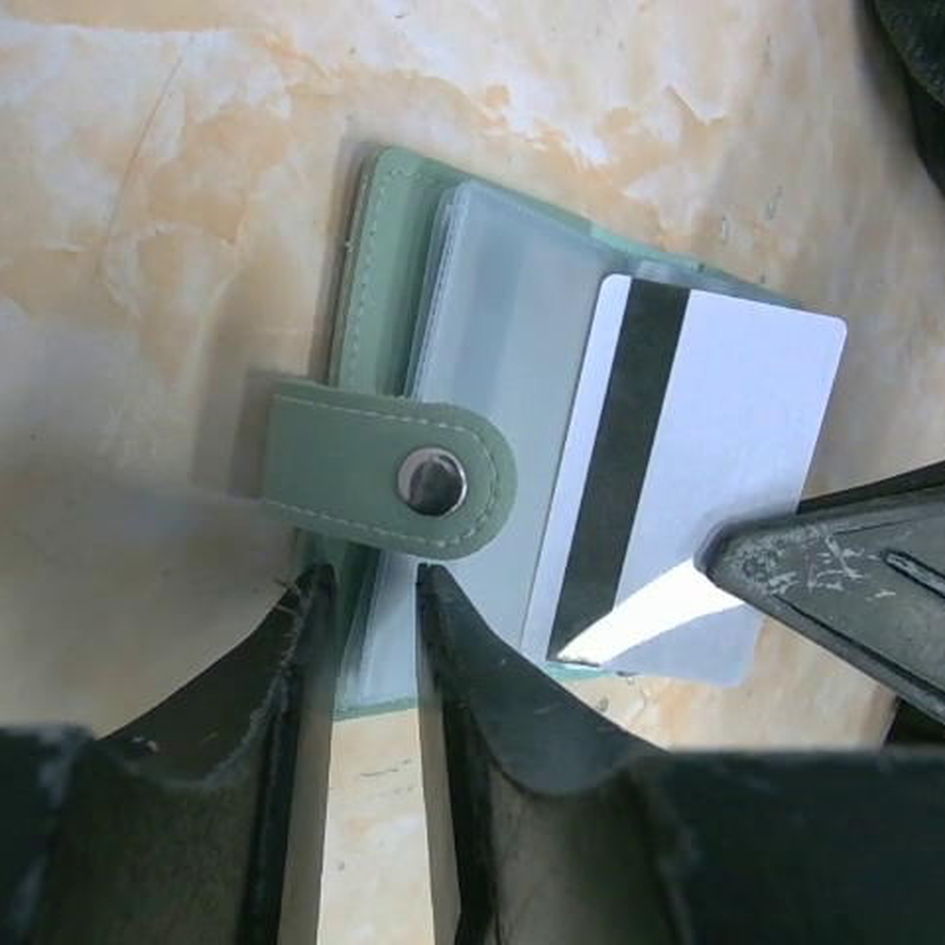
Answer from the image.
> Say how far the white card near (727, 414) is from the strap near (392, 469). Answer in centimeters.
10cm
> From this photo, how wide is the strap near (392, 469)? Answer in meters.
0.02m
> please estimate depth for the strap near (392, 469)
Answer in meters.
0.12m
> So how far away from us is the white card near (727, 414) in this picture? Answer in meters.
0.18m
